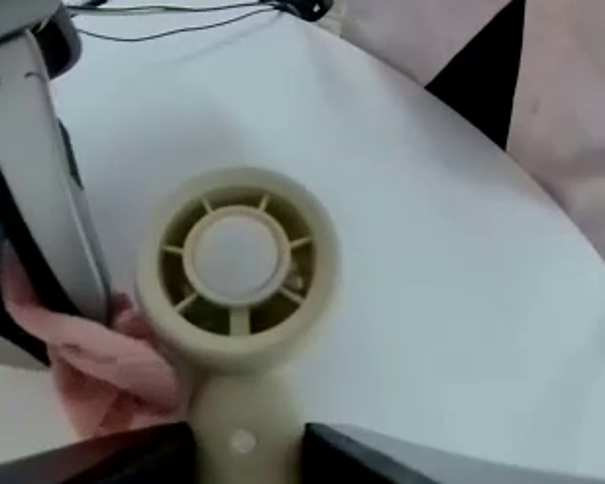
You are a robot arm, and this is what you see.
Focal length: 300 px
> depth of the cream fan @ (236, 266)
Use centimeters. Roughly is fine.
approx. 9 centimeters
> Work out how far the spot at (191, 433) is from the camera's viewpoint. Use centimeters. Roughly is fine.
approx. 7 centimeters
